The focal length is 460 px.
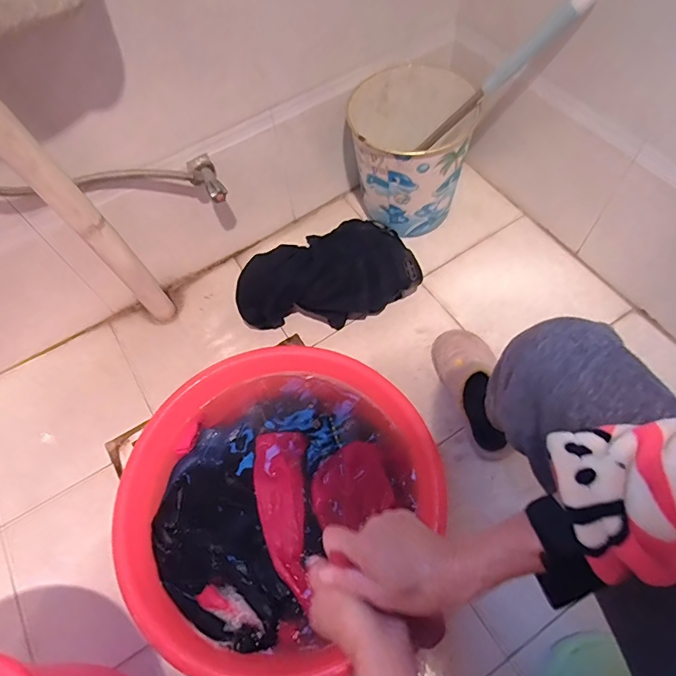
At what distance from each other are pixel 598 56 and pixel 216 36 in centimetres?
61.0

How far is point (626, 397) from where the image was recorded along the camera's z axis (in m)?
0.37

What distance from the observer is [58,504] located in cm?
82.8

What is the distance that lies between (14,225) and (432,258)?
2.565 feet

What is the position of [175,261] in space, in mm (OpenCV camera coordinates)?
(-351, -164, 982)

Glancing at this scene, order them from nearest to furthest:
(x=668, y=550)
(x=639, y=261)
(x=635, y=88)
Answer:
(x=668, y=550) < (x=635, y=88) < (x=639, y=261)

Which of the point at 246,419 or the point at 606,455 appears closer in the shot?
the point at 606,455

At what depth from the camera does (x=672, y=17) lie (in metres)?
0.66

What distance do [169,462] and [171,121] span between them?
559mm

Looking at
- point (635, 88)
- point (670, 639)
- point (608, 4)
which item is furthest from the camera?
point (635, 88)

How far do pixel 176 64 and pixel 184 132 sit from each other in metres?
0.11

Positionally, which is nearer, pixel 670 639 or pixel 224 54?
pixel 670 639

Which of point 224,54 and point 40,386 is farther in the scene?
point 40,386

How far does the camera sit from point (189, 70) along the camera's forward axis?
2.371 ft

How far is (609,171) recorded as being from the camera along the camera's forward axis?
83.2 centimetres

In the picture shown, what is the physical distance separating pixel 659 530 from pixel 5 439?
1.06 m

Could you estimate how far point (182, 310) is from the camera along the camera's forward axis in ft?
3.31

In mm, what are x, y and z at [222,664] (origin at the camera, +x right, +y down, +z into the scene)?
(-147, 417, 582)

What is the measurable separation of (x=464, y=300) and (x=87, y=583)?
34.11 inches

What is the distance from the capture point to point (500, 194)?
1086 mm

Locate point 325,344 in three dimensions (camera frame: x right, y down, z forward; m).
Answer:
(-0.026, 0.013, 0.947)

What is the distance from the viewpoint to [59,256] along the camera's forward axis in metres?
0.83

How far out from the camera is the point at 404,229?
103.3cm
